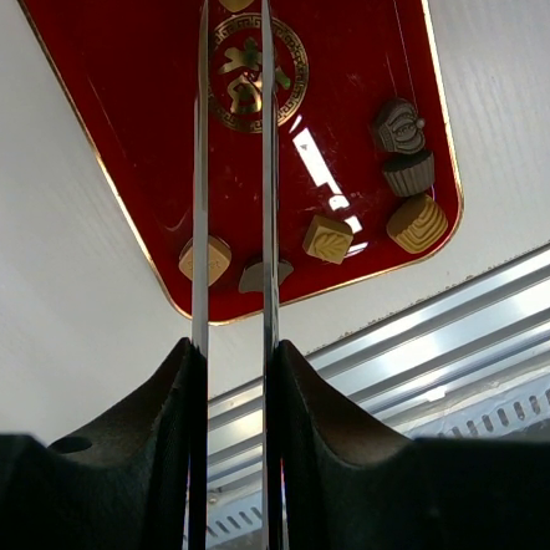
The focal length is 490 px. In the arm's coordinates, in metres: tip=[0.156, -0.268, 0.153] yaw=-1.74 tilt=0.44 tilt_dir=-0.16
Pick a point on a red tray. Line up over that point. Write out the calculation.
Red tray: pixel (354, 51)
Going straight down, the gripper lands at: (238, 222)
Error right in the picture ~ 0.056 m
Error up in the picture ~ 0.088 m
Picture right, in the arm's axes = (cos(yaw), sin(yaw)) = (cos(-1.74), sin(-1.74)) = (-0.168, -0.986)
Picture up, in the arm's axes = (-sin(yaw), cos(yaw)) = (0.986, -0.168)
Move = error right * picture right + error up * picture up = 0.056 * (-0.168, -0.986) + 0.088 * (0.986, -0.168) = (0.077, -0.070) m
New position = tip + move = (0.156, -0.268) + (0.077, -0.070) = (0.233, -0.338) m
Distance to move = sqrt(0.077**2 + (-0.070)**2) = 0.104 m
Lined up before the move (within 0.02 m)? 0.104 >= 0.02, so no
